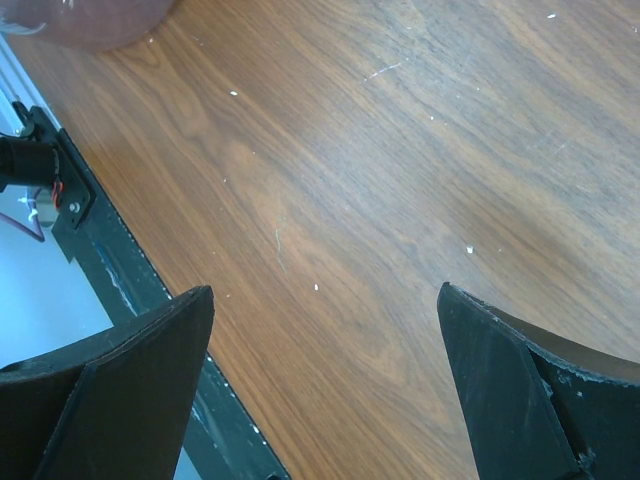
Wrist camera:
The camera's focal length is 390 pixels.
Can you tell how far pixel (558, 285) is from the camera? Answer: Pixel (558, 285) has a depth from the camera of 26.7 cm.
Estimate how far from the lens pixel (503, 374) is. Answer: Pixel (503, 374) sits 9.4 cm from the camera.
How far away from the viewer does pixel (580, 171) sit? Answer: The camera is separated from pixel (580, 171) by 25.6 cm.
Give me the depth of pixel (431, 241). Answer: The depth of pixel (431, 241) is 30.8 cm.
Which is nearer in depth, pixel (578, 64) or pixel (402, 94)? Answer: In this photo, of pixel (578, 64) and pixel (402, 94), the one closer to the camera is pixel (578, 64).
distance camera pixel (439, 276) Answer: The z-distance from the camera to pixel (439, 276) is 30.7 cm.
